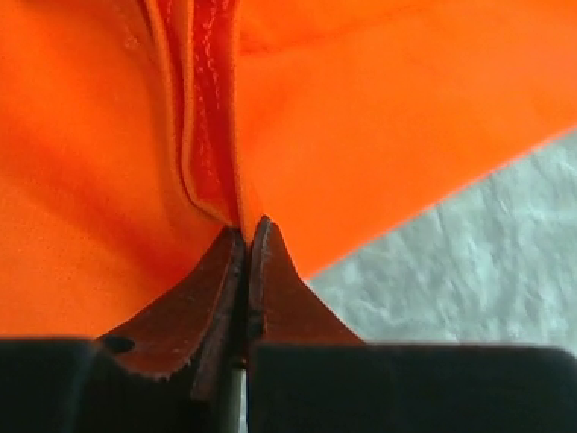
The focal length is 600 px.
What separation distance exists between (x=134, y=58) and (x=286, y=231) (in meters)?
0.08

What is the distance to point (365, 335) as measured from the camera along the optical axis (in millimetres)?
258

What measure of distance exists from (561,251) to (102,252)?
0.21m

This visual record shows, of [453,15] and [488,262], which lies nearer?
[453,15]

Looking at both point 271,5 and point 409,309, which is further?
point 409,309

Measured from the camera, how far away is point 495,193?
0.26 metres

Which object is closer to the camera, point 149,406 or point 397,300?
point 149,406

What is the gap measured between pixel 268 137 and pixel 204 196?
0.04 metres

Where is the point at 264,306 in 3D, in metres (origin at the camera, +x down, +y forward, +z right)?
(0.014, 0.093, -0.004)

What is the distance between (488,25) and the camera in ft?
0.72

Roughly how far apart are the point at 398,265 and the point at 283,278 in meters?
0.15

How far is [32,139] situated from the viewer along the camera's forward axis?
0.17 meters

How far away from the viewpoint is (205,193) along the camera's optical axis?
17.0 cm

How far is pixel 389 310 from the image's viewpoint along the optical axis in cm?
25.8

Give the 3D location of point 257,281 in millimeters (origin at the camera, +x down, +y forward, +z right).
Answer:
(11, 104, -5)

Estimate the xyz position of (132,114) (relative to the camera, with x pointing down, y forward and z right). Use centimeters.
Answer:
(-3.0, 17.1, -4.5)

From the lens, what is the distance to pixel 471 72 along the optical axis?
0.22m

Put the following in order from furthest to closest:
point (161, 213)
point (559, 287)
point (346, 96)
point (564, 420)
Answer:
point (559, 287)
point (346, 96)
point (161, 213)
point (564, 420)

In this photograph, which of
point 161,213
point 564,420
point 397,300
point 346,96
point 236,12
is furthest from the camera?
point 397,300

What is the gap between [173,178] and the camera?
174mm

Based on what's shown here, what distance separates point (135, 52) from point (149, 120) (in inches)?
0.79

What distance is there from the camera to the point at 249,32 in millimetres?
186

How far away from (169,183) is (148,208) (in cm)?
1.0
